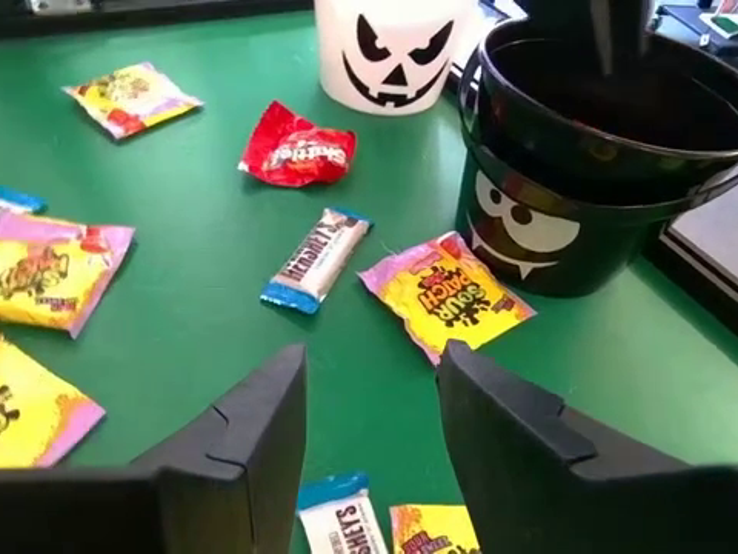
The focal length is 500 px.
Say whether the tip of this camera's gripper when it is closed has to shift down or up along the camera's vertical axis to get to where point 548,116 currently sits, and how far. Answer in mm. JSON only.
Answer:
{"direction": "up", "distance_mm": 90}

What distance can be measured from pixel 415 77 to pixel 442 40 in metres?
0.03

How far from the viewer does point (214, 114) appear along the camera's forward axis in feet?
1.31

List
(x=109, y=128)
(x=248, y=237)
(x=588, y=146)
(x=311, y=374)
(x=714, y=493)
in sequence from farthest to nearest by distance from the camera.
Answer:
(x=109, y=128), (x=248, y=237), (x=311, y=374), (x=588, y=146), (x=714, y=493)

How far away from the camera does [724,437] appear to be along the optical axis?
266 millimetres

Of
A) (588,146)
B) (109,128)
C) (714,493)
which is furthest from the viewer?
(109,128)

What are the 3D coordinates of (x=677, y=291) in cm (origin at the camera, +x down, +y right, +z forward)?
(0.9, 19.8, 33.6)

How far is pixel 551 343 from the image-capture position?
0.952 ft

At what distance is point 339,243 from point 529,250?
0.11m

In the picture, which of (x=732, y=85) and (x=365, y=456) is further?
(x=732, y=85)

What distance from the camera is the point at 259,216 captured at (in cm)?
32.6

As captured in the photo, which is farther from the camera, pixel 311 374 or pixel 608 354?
pixel 608 354

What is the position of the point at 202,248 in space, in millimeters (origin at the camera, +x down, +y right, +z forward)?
(-17, -102, 299)

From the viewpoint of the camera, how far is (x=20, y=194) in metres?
0.30

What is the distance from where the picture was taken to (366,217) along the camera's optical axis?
33.9cm

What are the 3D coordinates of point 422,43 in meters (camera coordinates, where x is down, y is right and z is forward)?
(-0.176, 0.039, 0.383)

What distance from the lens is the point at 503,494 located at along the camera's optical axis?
76 millimetres

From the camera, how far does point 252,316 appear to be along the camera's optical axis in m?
0.27

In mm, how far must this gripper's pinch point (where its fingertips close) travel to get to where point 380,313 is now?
177

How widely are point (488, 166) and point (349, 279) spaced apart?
10.0cm

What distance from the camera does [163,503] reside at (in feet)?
0.11

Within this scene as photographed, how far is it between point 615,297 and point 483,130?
0.463 ft

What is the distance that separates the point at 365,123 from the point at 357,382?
0.807 feet

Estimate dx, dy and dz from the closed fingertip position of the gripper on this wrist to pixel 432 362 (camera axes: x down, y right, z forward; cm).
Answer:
(2.5, 3.0, 15.1)

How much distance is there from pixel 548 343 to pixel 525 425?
23.4cm

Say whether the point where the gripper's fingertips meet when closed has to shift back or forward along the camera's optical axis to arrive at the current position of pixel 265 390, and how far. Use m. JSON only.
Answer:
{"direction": "back", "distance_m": 0.031}

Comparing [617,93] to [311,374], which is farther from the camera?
[617,93]
